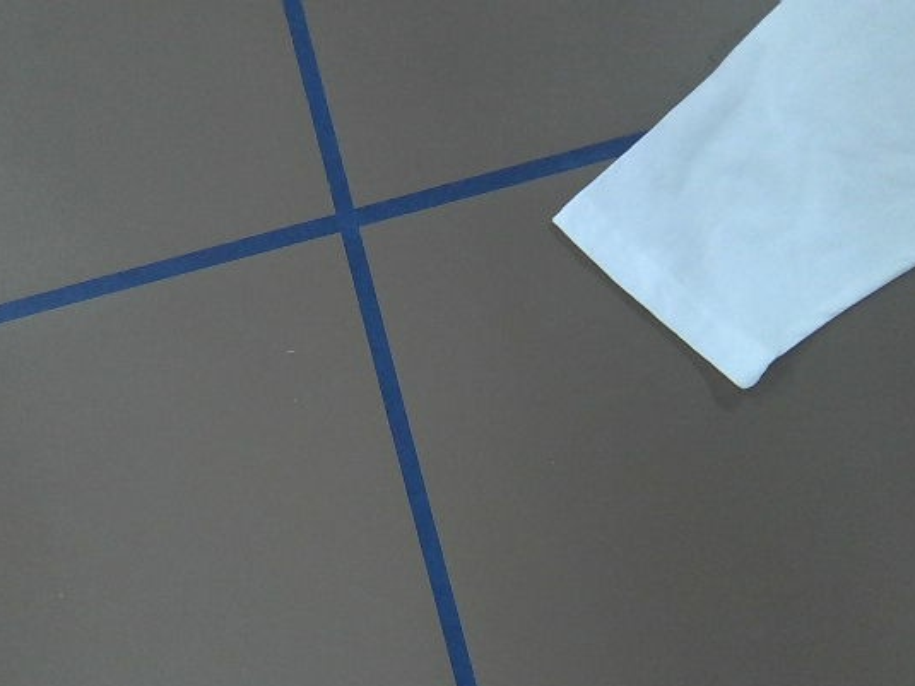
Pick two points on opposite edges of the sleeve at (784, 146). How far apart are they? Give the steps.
Real size ~ 13.9 cm
Edge pixels: (715, 72), (903, 271)
Apparent size = sqrt((903 - 715)**2 + (271 - 72)**2) = 274 px
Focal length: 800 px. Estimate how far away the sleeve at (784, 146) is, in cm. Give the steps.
Distance = focal length * real size / apparent size = 800 * 13.9 / 274 = 40.6 cm
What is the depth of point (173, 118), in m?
0.42
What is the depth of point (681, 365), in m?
0.40
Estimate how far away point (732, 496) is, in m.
0.40
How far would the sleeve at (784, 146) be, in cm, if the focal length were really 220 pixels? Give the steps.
Distance = focal length * real size / apparent size = 220 * 13.9 / 274 = 11.2 cm
